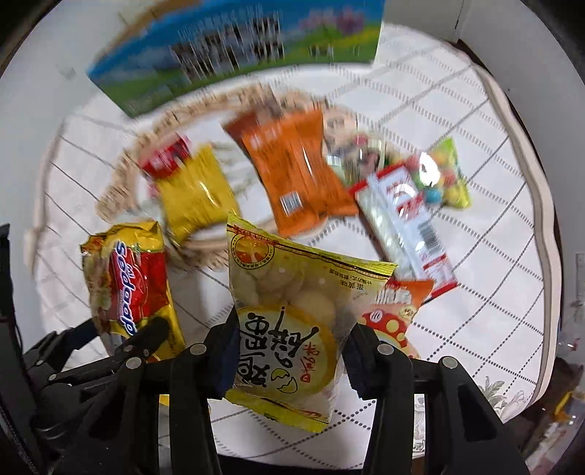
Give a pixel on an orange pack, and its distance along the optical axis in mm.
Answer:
(293,168), 194 mm

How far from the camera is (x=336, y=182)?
19.1 cm

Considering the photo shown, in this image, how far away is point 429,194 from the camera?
0.586ft

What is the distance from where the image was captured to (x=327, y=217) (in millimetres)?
195

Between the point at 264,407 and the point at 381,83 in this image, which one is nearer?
the point at 264,407

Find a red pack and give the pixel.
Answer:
(168, 157)

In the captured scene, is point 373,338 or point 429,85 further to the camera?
point 429,85

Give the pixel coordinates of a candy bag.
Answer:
[439,179]

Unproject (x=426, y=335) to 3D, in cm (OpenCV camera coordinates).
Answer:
(12.2, 7.9, 16.4)

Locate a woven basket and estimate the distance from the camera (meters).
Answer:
(121, 175), 0.224 meters

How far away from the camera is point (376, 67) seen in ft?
0.604

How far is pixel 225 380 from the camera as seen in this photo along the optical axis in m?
0.070

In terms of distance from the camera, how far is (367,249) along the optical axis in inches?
7.58

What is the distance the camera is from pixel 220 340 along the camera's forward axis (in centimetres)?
8.1

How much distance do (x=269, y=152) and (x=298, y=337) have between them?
16.5cm

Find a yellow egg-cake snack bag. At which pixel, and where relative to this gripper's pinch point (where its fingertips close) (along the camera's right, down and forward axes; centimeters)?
(293, 322), offset (0.0, -0.6, -4.2)

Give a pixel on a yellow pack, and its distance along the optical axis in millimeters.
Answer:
[197, 197], 196 millimeters

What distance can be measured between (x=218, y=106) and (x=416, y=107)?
8.43 inches

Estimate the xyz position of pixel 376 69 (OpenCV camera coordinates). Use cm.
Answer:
(9.9, -20.1, 18.4)

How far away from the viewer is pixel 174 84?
20.0 cm

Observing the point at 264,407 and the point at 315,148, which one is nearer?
the point at 264,407

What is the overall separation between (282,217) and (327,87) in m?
0.145
